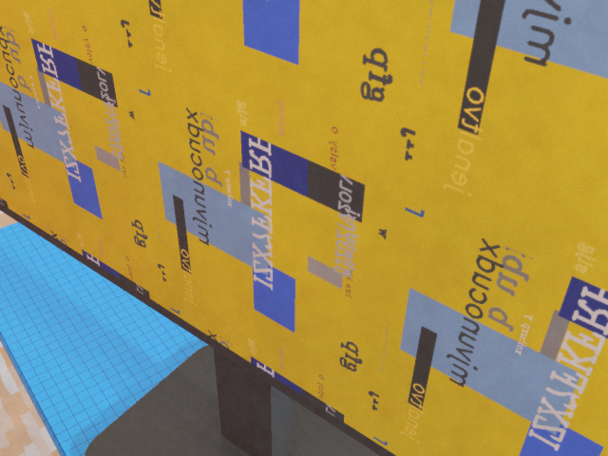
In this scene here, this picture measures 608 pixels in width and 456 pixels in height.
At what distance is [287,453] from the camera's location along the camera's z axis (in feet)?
1.884

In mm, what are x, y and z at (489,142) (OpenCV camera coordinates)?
(72, -33, 272)

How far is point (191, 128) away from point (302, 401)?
0.193 m

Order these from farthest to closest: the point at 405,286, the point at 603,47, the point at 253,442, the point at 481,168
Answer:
the point at 253,442 → the point at 405,286 → the point at 481,168 → the point at 603,47

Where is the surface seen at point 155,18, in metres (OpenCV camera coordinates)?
(-0.076, -0.107, 0.357)

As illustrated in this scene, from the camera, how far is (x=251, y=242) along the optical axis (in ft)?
1.326

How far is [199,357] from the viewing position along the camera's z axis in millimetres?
653

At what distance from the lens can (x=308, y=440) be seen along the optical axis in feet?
1.923

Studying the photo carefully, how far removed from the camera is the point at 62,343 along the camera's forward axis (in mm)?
676

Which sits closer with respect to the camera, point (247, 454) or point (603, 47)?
point (603, 47)

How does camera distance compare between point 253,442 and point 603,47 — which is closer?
point 603,47

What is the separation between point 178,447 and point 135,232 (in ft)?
0.664

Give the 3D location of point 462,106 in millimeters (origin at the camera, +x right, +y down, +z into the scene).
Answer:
(61, -47, 271)

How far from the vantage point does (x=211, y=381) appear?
0.632 meters

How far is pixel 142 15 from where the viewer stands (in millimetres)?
363

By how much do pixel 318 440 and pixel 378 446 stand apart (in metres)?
0.166

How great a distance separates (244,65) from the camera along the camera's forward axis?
0.334m

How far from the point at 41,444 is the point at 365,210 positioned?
1.228 metres

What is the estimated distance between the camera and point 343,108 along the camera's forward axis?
309 mm

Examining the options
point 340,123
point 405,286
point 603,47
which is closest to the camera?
point 603,47

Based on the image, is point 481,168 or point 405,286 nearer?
point 481,168

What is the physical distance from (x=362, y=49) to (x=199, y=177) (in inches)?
5.92

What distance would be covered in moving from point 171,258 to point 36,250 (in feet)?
1.226
